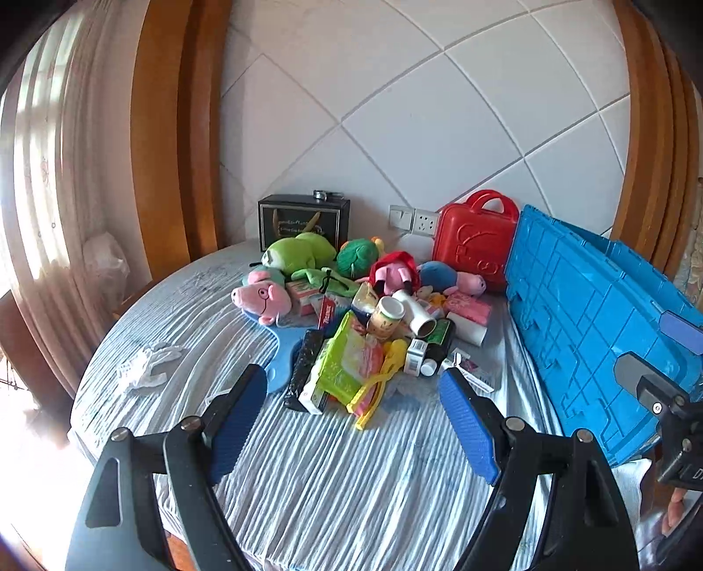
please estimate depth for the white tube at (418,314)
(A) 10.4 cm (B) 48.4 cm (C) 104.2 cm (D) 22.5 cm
B
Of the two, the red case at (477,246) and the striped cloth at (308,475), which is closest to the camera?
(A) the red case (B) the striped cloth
B
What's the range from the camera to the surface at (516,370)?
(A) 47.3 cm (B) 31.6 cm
A
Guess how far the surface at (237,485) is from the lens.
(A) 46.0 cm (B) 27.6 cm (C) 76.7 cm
B
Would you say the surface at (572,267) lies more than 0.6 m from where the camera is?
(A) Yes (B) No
B
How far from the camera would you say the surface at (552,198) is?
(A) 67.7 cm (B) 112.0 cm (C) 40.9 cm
A
